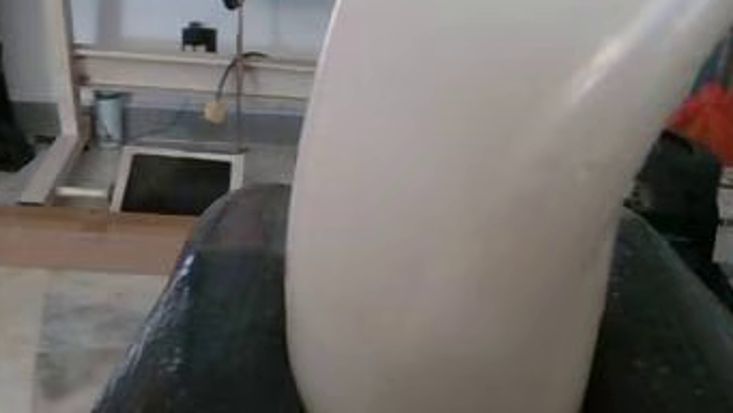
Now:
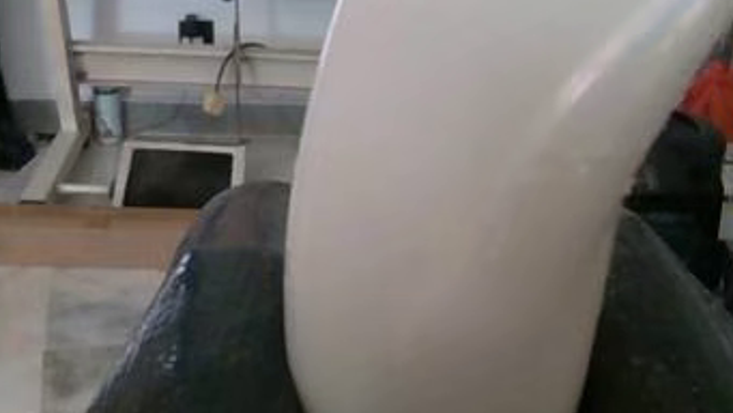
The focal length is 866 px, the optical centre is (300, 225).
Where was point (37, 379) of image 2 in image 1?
[29, 381]
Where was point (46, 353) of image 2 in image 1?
[39, 355]
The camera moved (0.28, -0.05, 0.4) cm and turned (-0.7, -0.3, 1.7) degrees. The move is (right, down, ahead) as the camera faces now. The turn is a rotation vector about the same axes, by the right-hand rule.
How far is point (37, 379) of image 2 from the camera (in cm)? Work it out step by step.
Match in image 1: (29, 381)
Lens distortion: small
With the camera's turn undone = (29, 381) rotated by (0.7, 0.3, -1.7) degrees = (39, 378)
Parallax in x = 39 - 37 = 2 px, too small to triangulate
Depth: about 125.6 cm
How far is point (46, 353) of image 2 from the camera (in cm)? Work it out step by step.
Match in image 1: (39, 355)
Lens distortion: small
With the camera's turn undone = (39, 355) rotated by (0.7, 0.3, -1.7) degrees = (48, 352)
Parallax in x = 48 - 46 = 2 px, too small to triangulate
Depth: about 130.9 cm
